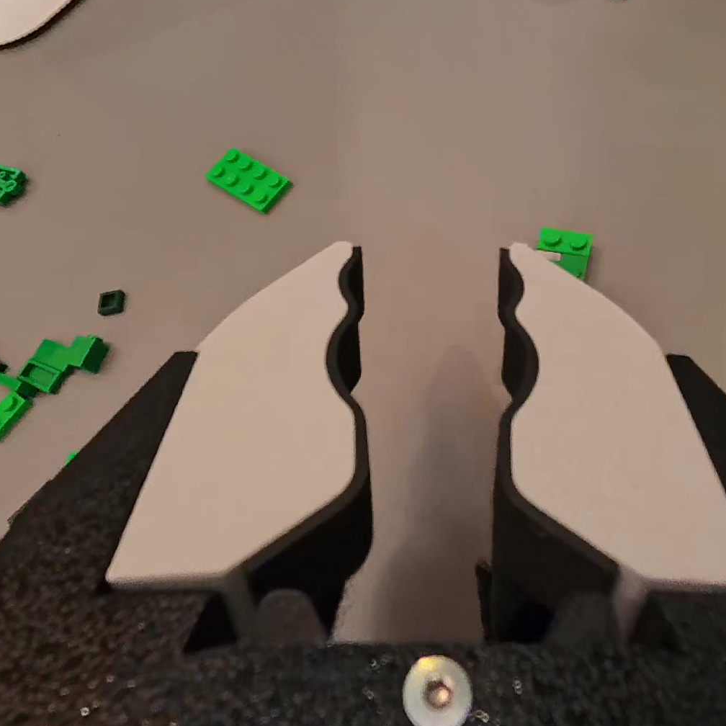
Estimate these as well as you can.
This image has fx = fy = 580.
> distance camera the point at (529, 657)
5.4 cm
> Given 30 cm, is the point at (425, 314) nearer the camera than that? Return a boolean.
true
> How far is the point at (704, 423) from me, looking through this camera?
7.8 cm
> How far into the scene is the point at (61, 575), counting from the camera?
7.0 cm
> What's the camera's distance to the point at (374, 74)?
22.5 cm
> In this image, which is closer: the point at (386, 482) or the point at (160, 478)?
the point at (160, 478)
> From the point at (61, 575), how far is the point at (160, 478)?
1.4 cm
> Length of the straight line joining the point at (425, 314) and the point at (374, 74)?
11.1 cm
